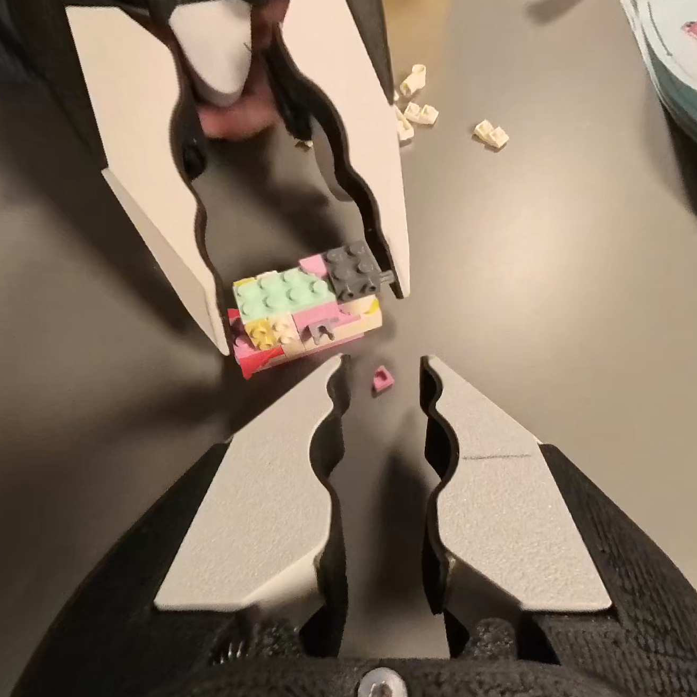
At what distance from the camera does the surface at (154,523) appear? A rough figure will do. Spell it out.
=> eight centimetres
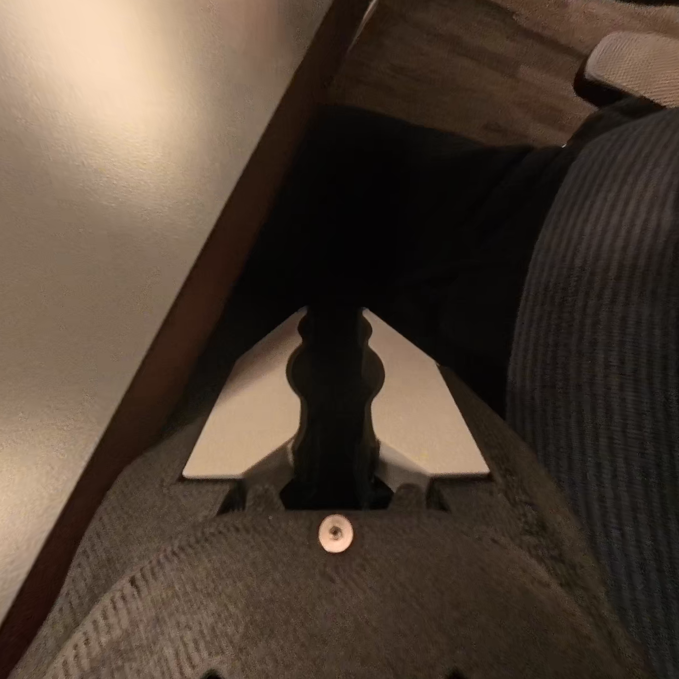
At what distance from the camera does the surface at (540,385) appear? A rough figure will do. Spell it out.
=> eleven centimetres
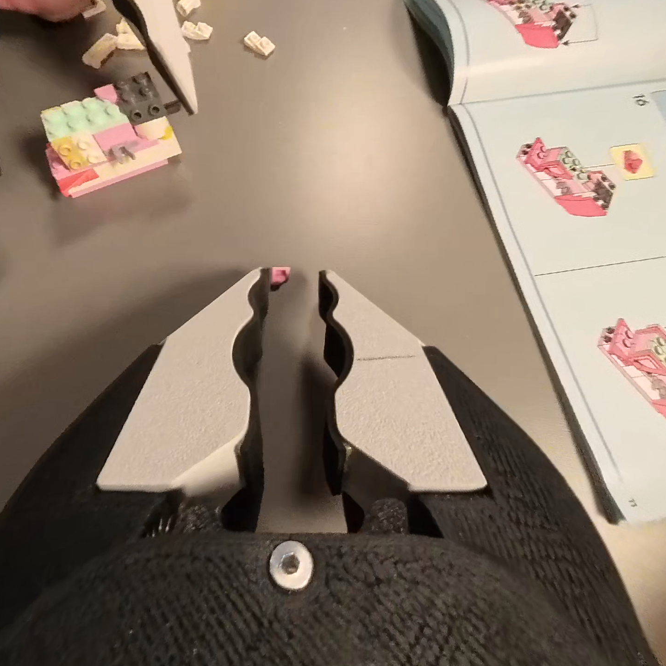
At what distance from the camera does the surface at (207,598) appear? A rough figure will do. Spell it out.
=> five centimetres
